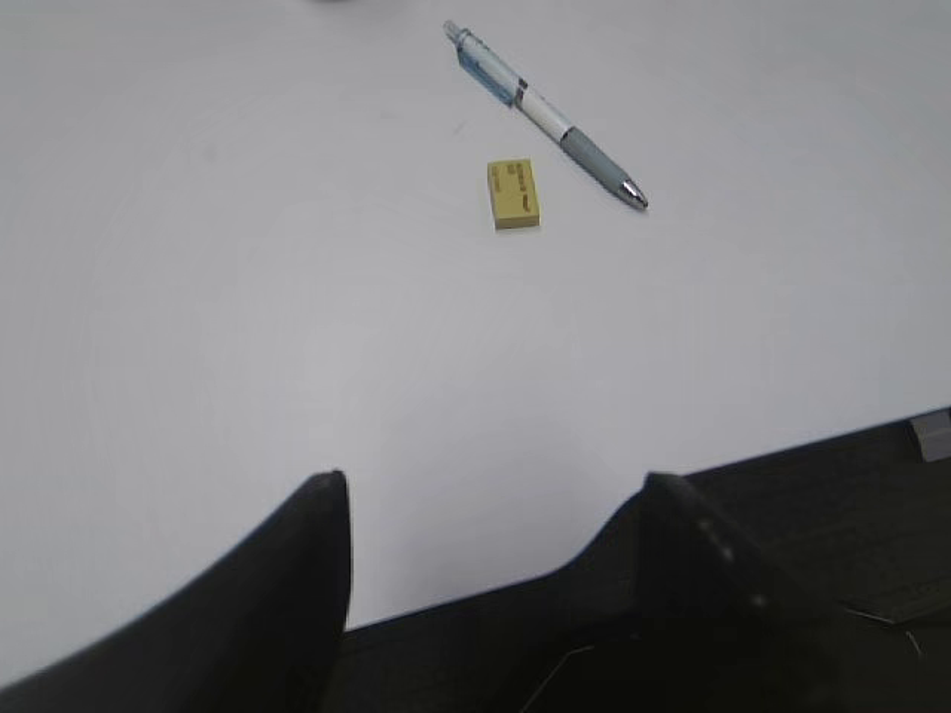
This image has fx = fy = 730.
on the wrist cam picture how far up or down is the small yellow eraser at (513, 196) from where the fingers aim
Answer in a sentence. In the wrist view, the vertical jog that puts the tool tip in line with the small yellow eraser at (513, 196) is 0.6 centimeters up.
on the wrist cam picture how far up or down is the blue-and-grey pen at (541, 113) from where the fingers aim
Answer in a sentence. In the wrist view, the vertical jog that puts the tool tip in line with the blue-and-grey pen at (541, 113) is 4.2 centimeters up.
To grab the small yellow eraser at (513, 196), do I steer left or right? Answer in a sentence. Horizontally, the small yellow eraser at (513, 196) is offset from the gripper to the right.
How much left-right adjustment before the fingers are lined up with the blue-and-grey pen at (541, 113)? Answer in a sentence. The horizontal offset in the image from the tool tip to the blue-and-grey pen at (541, 113) is 2.9 centimeters to the right.
if the hand moves 18 centimeters straight ahead, does it still fall short of the small yellow eraser at (513, 196) yes
How far is the blue-and-grey pen at (541, 113) beyond where the jaws currently end, along the gripper axis? Answer in a sentence. The forward offset of the blue-and-grey pen at (541, 113) from the gripper's fingertips along the gripper's axis is 28.9 centimeters.
